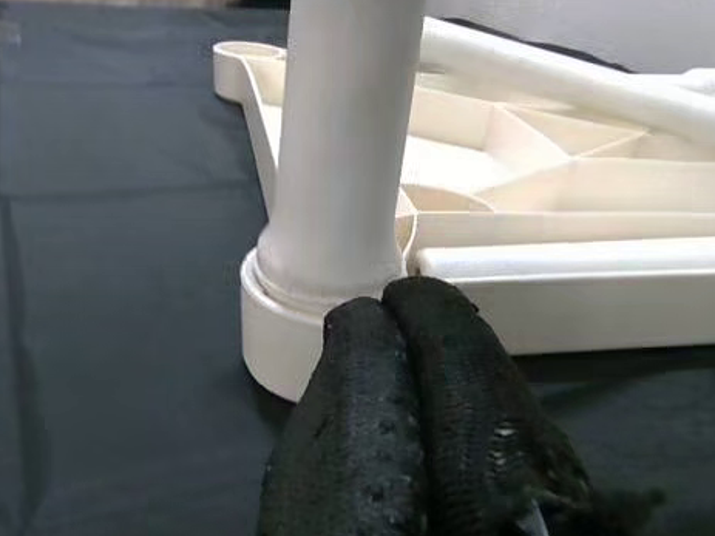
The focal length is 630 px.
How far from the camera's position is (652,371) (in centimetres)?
24.3

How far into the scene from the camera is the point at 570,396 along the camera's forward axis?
225 mm

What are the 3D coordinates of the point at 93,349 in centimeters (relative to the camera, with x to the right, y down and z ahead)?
(-9.1, 2.8, 21.4)

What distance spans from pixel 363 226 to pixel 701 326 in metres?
0.156

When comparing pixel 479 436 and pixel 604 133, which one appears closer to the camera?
pixel 479 436

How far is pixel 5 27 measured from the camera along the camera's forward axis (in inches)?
22.32

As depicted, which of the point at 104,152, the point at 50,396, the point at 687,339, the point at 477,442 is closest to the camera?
the point at 477,442

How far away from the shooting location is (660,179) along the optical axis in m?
0.321

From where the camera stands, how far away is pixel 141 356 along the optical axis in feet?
0.705

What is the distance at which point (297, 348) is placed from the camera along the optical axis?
0.189 metres

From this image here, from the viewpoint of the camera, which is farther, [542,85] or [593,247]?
[542,85]

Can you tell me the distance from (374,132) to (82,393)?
0.122m

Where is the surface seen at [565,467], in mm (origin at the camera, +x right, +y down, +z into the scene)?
(19, 19, 59)

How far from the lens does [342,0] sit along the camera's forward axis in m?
0.143

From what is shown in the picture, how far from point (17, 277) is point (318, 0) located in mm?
173

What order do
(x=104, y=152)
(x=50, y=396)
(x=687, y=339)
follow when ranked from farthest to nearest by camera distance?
1. (x=104, y=152)
2. (x=687, y=339)
3. (x=50, y=396)

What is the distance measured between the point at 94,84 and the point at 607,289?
402 millimetres

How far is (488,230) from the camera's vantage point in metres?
0.234

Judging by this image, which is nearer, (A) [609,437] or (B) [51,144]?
(A) [609,437]

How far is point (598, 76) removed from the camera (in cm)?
40.4

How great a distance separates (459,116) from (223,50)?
0.185 meters

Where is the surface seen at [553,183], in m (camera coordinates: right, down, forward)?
(0.096, -0.042, 0.310)

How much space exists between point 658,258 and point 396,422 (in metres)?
0.198
